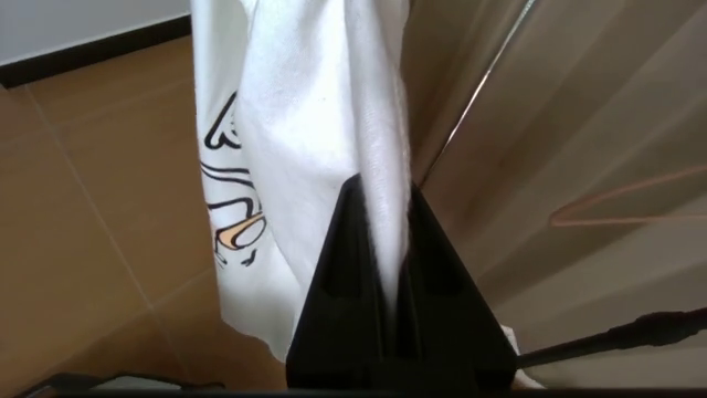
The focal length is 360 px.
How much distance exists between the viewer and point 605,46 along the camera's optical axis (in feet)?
1.683

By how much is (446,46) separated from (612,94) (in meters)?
0.304

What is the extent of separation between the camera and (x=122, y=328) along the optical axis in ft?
3.278

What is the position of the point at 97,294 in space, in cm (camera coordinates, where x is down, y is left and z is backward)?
(28.1, 74.4, -103.3)

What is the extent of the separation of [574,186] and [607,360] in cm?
48.5

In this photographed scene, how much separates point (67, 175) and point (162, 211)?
1.172 ft

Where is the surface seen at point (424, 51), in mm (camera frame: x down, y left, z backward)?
(-314, -156, -759)

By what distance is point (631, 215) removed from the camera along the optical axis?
24.48 inches

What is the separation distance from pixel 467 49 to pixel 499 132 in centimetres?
17.9

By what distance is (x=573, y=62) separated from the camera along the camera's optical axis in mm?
558

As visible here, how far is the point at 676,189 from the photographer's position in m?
0.545

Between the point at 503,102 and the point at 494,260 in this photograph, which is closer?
the point at 503,102

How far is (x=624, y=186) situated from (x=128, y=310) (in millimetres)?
1241

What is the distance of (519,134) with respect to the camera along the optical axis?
2.302 ft

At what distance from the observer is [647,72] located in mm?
492

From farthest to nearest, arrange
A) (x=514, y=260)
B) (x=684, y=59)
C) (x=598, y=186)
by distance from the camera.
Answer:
(x=514, y=260)
(x=598, y=186)
(x=684, y=59)

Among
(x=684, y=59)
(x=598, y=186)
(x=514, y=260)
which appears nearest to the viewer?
(x=684, y=59)

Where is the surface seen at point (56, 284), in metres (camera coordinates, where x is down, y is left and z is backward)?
(0.252, 0.863, -1.030)

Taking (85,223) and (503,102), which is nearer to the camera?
(503,102)

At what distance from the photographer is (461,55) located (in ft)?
2.288

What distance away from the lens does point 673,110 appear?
494 mm

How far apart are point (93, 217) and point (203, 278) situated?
42.1cm

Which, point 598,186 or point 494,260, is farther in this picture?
point 494,260
